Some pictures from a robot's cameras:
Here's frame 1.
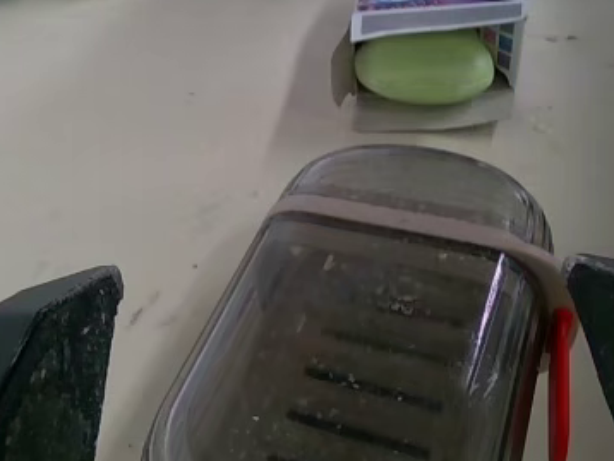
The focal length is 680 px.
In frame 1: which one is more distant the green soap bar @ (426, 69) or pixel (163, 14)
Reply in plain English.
Pixel (163, 14) is further.

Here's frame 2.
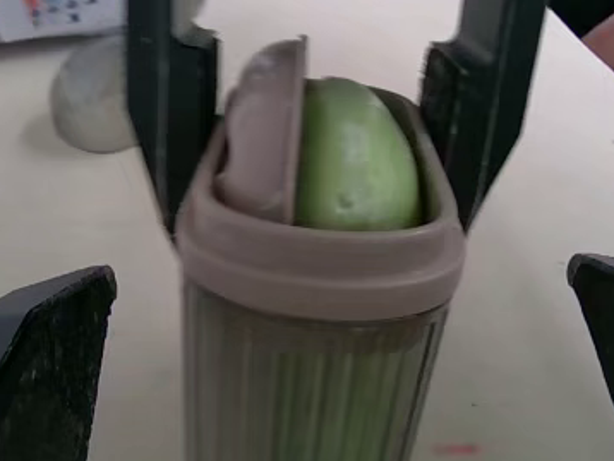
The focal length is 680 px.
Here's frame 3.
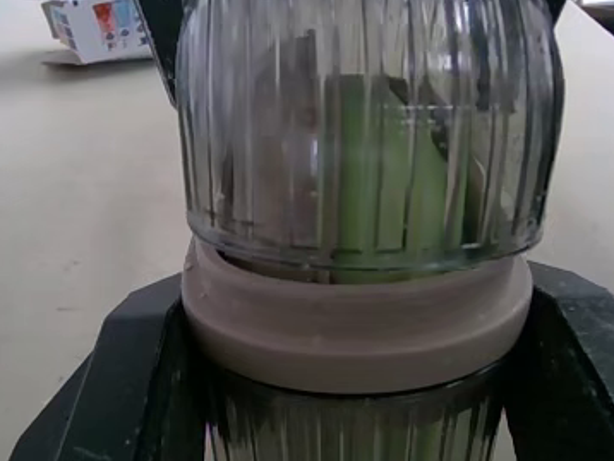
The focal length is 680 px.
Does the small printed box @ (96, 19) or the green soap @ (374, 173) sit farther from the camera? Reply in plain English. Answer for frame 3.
The small printed box is the farther one.

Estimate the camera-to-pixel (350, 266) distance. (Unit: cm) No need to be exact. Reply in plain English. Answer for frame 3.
It's 6 centimetres away.

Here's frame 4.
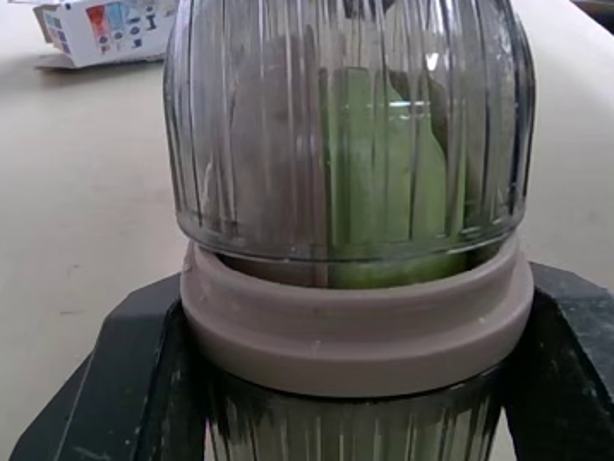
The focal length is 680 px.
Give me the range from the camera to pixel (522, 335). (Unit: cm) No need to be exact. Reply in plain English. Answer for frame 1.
Its depth is about 13 centimetres.

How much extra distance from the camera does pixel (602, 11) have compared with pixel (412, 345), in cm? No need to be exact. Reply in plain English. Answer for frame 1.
16 centimetres, approximately.

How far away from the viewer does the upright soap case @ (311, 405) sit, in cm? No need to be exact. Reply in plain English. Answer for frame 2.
It's roughly 10 centimetres from the lens.

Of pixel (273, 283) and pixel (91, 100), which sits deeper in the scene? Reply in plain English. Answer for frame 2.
I'd go with pixel (91, 100).

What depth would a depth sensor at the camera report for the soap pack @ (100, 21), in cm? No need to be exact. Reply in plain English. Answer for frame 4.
That's 33 centimetres.

